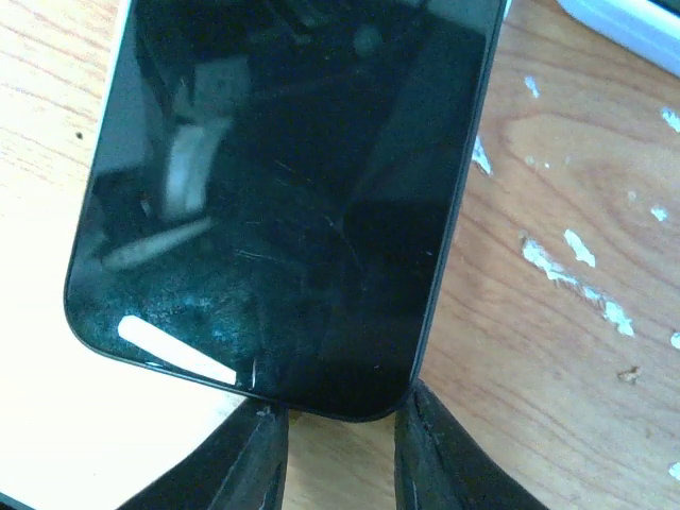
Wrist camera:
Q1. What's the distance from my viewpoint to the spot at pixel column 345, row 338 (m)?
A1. 0.082 m.

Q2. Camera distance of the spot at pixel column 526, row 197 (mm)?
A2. 96 mm.

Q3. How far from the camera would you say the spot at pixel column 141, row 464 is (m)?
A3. 0.101 m.

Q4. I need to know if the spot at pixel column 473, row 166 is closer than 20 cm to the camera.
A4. Yes.

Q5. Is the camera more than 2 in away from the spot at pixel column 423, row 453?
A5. Yes.

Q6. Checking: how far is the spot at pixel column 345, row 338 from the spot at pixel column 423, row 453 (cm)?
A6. 2.5 cm.

